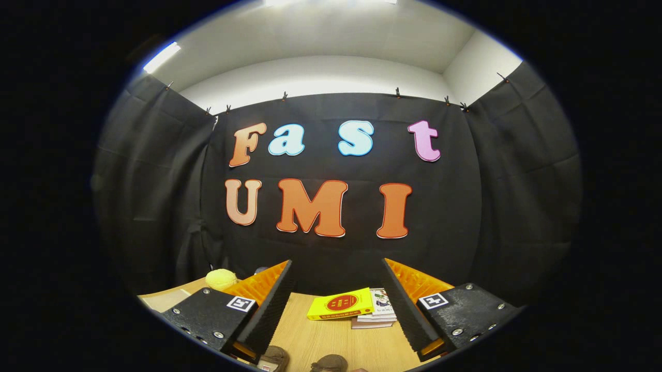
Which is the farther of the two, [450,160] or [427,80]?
[427,80]

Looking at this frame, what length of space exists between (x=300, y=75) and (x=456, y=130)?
1368 millimetres

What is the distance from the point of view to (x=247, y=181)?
3.076 ft

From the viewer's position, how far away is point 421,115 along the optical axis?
2.867ft

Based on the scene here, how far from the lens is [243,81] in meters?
1.203

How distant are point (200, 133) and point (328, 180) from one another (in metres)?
1.155

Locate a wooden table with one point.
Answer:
(321, 336)

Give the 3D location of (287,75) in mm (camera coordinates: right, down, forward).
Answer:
(-460, -1237, 1149)

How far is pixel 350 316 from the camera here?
0.494 metres

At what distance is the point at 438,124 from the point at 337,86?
2.674 ft

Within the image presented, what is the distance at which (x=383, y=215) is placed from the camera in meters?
0.811

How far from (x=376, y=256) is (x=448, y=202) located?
0.512m

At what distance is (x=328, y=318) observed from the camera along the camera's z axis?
466 millimetres

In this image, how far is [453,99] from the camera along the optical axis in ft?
3.290

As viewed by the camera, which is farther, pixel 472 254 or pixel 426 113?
pixel 426 113

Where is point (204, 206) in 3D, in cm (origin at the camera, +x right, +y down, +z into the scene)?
(-96.2, 11.3, 95.4)

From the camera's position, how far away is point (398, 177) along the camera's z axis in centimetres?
83.1
